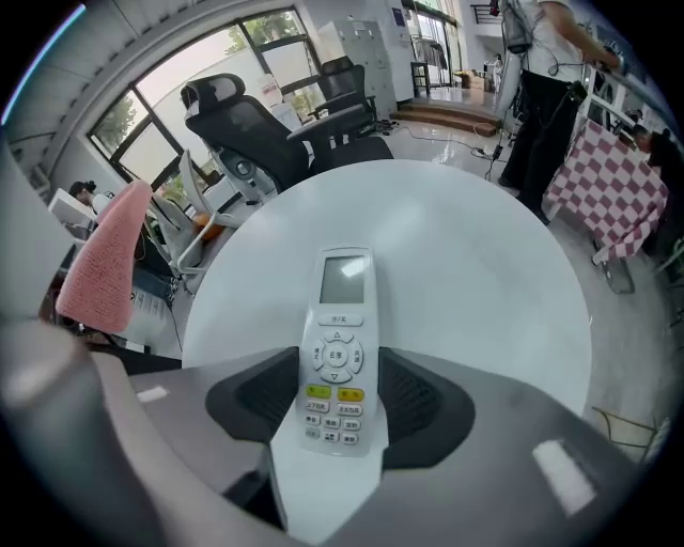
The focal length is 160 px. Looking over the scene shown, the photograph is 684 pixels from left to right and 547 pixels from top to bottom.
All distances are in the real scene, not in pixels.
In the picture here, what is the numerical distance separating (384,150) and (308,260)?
853 millimetres

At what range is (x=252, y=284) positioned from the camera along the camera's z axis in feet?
0.62

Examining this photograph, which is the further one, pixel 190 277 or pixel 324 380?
pixel 190 277

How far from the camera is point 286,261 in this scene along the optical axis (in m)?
0.19

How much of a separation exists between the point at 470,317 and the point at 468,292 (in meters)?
0.02

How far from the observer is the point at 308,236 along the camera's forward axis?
20.3 cm

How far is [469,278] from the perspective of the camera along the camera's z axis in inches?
4.63

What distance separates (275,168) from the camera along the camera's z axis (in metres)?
0.59

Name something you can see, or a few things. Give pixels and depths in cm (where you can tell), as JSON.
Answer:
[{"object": "remote control", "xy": [341, 332]}, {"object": "white table", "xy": [481, 256], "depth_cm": 12.1}]

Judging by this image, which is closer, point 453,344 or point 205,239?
point 453,344

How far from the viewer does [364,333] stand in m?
0.10

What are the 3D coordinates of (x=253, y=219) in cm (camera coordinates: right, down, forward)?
(-16.0, -9.5, 26.8)

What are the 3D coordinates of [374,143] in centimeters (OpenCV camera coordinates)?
(19.1, -72.5, 76.9)

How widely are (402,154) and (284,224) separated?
1.94m

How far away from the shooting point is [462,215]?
0.14 metres

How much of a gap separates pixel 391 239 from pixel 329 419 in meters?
0.16

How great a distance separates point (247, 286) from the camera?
19.1 cm
